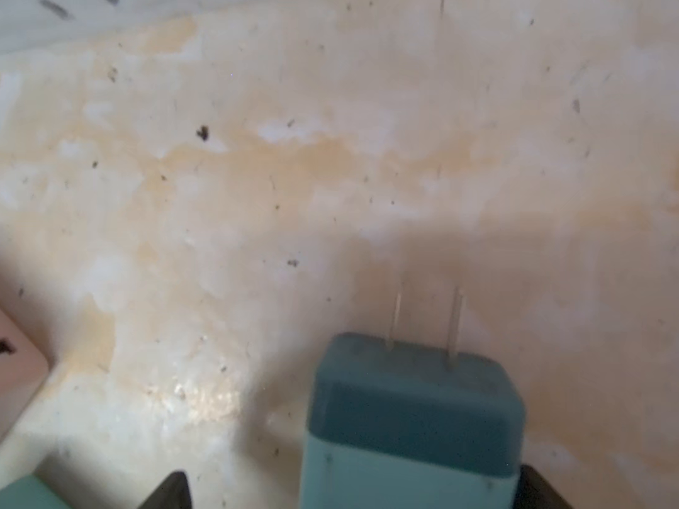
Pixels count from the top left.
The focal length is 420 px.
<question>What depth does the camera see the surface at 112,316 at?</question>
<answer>116 mm or so.</answer>
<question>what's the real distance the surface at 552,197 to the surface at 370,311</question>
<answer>About 49 mm apart.</answer>
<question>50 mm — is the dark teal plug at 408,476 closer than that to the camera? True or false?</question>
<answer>False.</answer>
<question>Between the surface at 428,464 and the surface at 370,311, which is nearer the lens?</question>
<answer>Should be the surface at 428,464.</answer>
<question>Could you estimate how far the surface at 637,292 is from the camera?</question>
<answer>About 96 mm.</answer>
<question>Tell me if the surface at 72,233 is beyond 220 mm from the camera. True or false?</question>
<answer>False.</answer>
